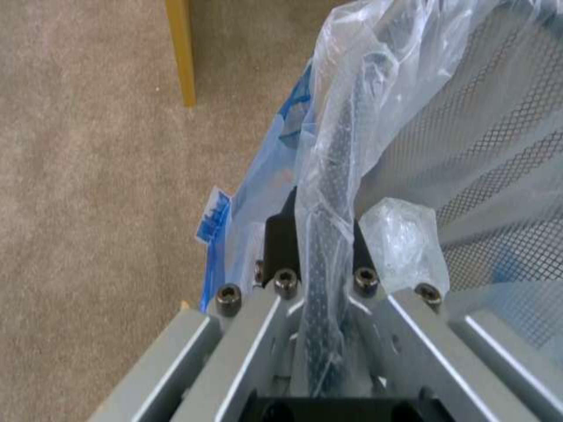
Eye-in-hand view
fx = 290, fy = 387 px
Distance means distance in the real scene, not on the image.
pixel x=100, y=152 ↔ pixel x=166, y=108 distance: 0.145 meters
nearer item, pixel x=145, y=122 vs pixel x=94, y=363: pixel x=94, y=363
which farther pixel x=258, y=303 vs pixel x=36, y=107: pixel x=36, y=107
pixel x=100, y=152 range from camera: 0.560 meters
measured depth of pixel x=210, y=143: 0.591 meters
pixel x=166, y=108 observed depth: 0.612 meters
